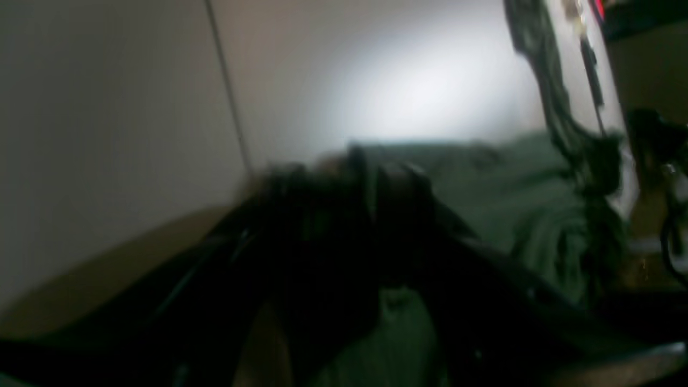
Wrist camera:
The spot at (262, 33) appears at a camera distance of 5 inches.
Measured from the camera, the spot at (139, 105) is 4 inches away.
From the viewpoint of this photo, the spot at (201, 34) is 5 inches away.
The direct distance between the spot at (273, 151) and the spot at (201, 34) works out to 2 inches.
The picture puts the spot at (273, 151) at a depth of 5 inches.
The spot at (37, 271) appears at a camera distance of 3 inches.
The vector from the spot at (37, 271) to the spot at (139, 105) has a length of 2 inches.
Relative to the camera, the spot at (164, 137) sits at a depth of 4 inches.
